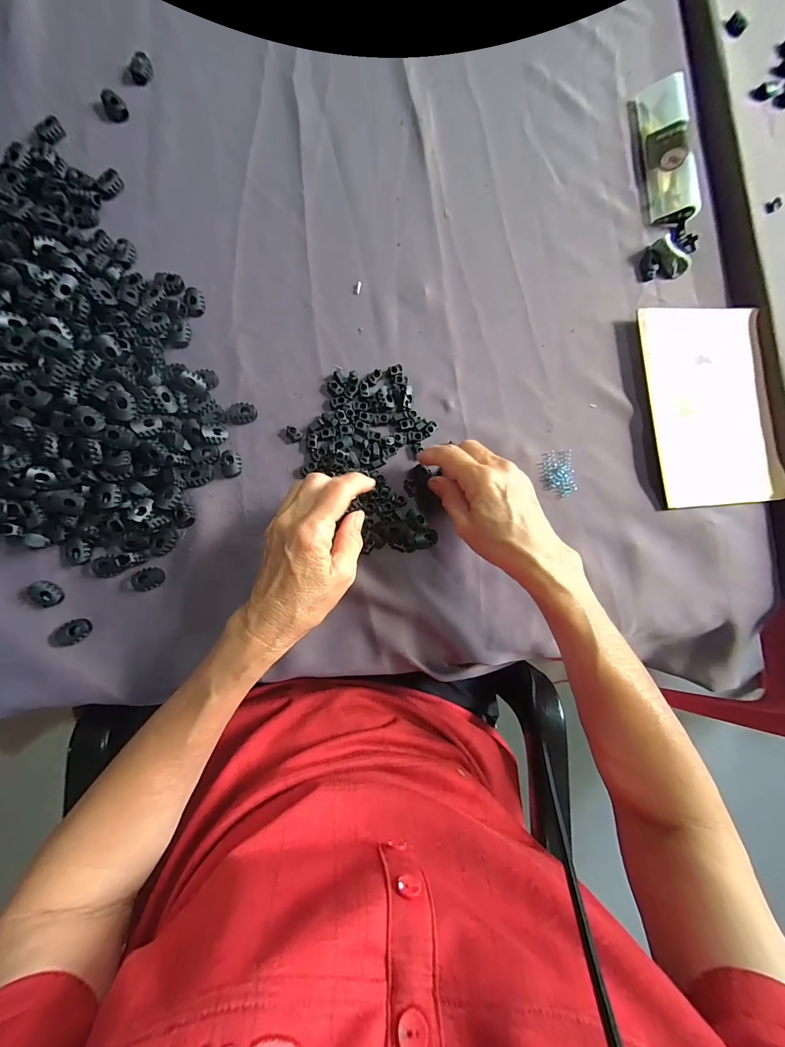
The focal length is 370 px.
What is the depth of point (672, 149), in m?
0.390
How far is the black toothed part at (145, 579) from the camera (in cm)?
29.9
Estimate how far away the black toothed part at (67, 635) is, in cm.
28.9
